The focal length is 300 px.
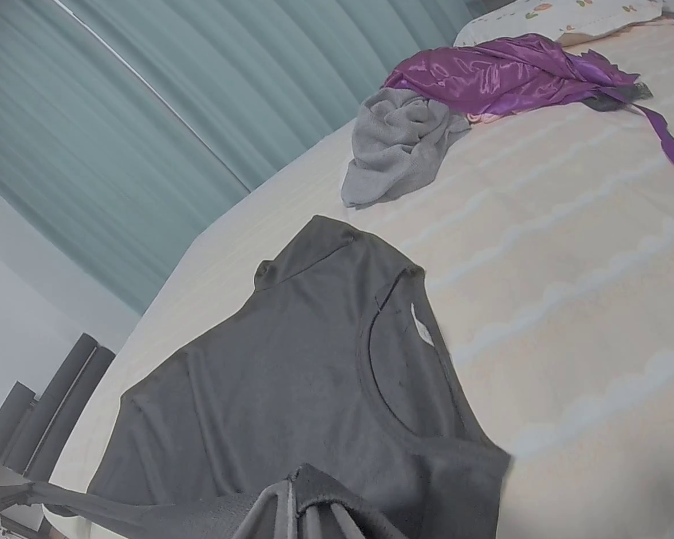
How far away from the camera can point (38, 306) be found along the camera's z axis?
1.575m

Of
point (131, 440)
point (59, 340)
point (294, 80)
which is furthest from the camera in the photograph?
point (59, 340)

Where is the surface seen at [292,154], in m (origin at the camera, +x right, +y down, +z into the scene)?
(-0.235, -0.644, 1.633)

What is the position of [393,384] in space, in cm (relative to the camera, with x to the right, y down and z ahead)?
(4.3, 8.1, 20.3)

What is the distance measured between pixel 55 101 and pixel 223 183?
1287 mm

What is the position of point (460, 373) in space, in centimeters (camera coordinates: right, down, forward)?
(8.5, 6.6, 18.6)

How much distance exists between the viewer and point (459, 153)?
42.5 cm

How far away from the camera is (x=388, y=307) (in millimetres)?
267

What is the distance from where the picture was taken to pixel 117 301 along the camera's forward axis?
2217 mm

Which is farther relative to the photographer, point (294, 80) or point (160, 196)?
point (160, 196)

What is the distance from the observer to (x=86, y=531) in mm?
240

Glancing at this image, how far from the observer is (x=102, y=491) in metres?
0.276

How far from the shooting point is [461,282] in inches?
9.67

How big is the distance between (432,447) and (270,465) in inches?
5.30

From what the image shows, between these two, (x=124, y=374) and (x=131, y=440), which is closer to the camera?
(x=131, y=440)

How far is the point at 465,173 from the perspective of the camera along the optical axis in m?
0.372

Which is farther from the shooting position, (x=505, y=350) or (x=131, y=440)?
(x=131, y=440)

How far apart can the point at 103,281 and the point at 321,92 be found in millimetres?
2305

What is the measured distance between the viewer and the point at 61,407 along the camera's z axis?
1.356 meters

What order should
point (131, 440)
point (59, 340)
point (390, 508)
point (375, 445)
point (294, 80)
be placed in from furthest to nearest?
point (59, 340)
point (294, 80)
point (131, 440)
point (375, 445)
point (390, 508)

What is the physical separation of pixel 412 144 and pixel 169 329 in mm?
644

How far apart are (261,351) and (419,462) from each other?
0.229 meters

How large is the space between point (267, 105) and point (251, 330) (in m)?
1.481
